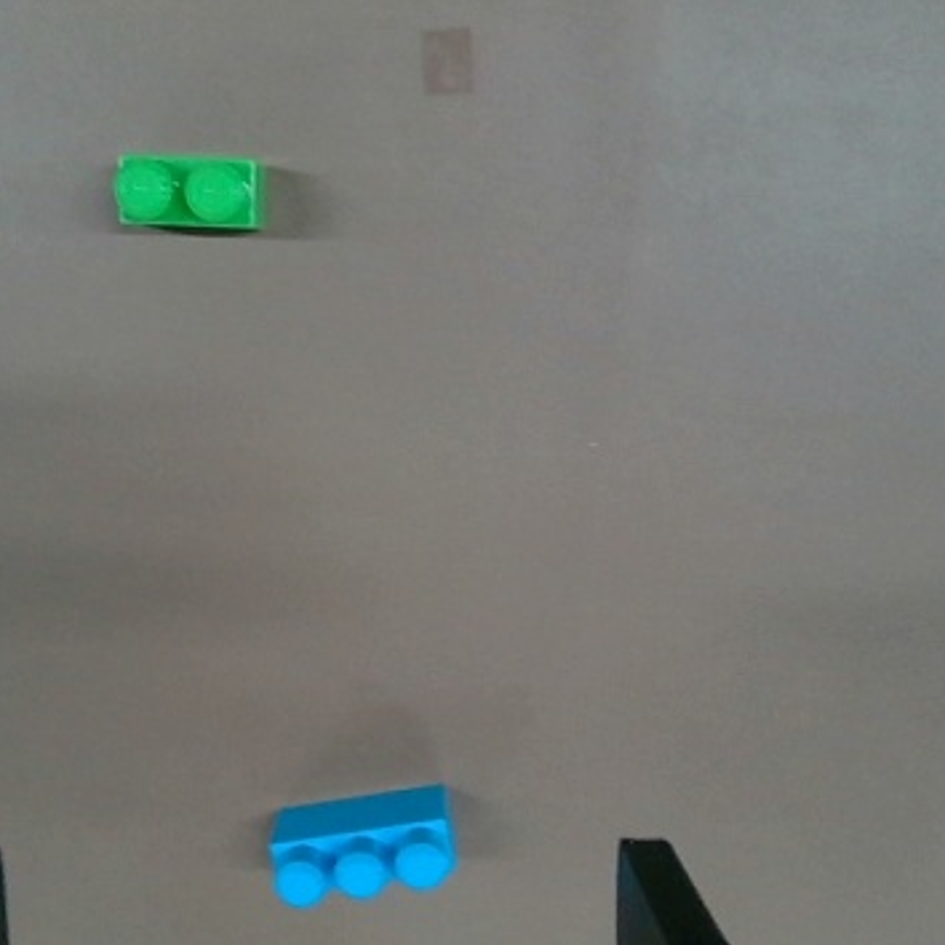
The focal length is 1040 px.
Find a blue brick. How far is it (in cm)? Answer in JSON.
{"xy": [353, 844], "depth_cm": 54.4}
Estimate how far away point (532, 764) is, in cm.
56.7
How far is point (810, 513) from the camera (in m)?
0.533
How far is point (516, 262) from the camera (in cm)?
51.2
